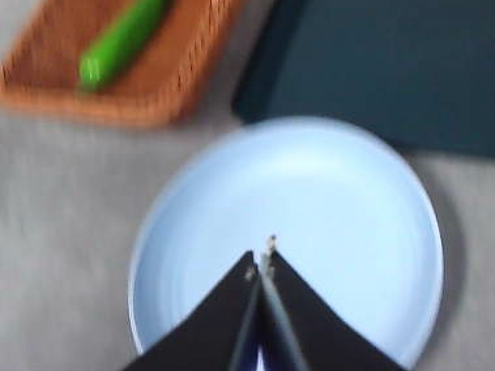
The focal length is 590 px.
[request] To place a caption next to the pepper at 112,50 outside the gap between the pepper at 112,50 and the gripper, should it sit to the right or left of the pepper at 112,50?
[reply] left
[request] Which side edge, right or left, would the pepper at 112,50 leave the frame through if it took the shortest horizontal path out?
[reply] left
